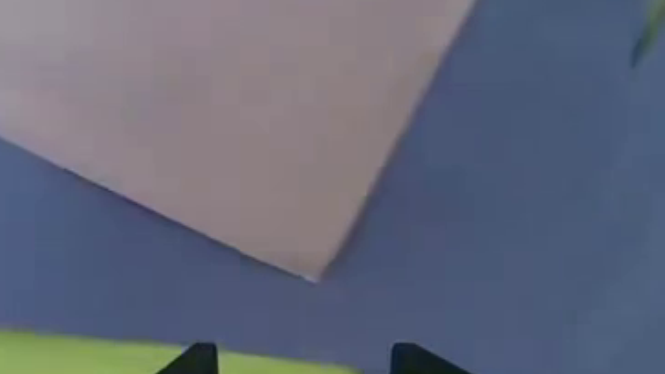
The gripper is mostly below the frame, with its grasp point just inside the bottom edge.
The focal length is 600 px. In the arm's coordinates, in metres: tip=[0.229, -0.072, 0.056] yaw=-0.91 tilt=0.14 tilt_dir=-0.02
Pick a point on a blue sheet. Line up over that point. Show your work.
Blue sheet: pixel (588, 248)
Where the gripper would land: (259, 275)
Error right in the picture: about 0.099 m
Error up in the picture: about 0.007 m
Picture right, in the arm's axes = (cos(yaw), sin(yaw)) = (cos(-0.91), sin(-0.91)) = (0.614, -0.790)
Picture up, in the arm's axes = (-sin(yaw), cos(yaw)) = (0.790, 0.614)
Move = error right * picture right + error up * picture up = 0.099 * (0.614, -0.790) + 0.007 * (0.790, 0.614) = (0.066, -0.074) m
Target = tip + move = (0.229, -0.072) + (0.066, -0.074) = (0.295, -0.146) m
Distance to move = sqrt(0.066^2 + (-0.074)^2) = 0.099 m
Lined up before the move (within 0.02 m)? 0.099 >= 0.02, so no
